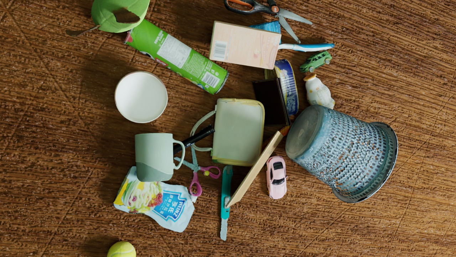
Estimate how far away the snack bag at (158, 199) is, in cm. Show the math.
Edge pixels: (120, 185), (192, 214)
Physical size ≈ 18.7 cm
Size in the image = √((192 − 120)² + (214 − 185)²) = 78 px
Focal length ≈ 330 px
Depth = focal length × physical size ÷ size in the image = 330 × 18.7 ÷ 78 = 79.1 cm
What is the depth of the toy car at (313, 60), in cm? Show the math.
Edge pixels: (299, 70), (330, 54)
Physical size ≈ 9.2 cm
Size in the image = √((330 − 299)² + (70 − 54)²) = 35 px
Depth = focal length × physical size ÷ size in the image = 330 × 9.2 ÷ 35 = 86.7 cm
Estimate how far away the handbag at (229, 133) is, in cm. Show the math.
Edge pixels: (190, 132), (263, 131)
Physical size ≈ 18.3 cm
Size in the image = √((263 − 190)² + (132 − 131)²) = 73 px
Depth = focal length × physical size ÷ size in the image = 330 × 18.3 ÷ 73 = 82.7 cm
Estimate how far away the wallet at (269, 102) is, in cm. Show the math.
Edge pixels: (265, 79), (277, 126)
Physical size ≈ 12.1 cm
Size in the image = √((277 − 265)² + (126 − 79)²) = 49 px
Depth = focal length × physical size ÷ size in the image = 330 × 12.1 ÷ 49 = 81.5 cm
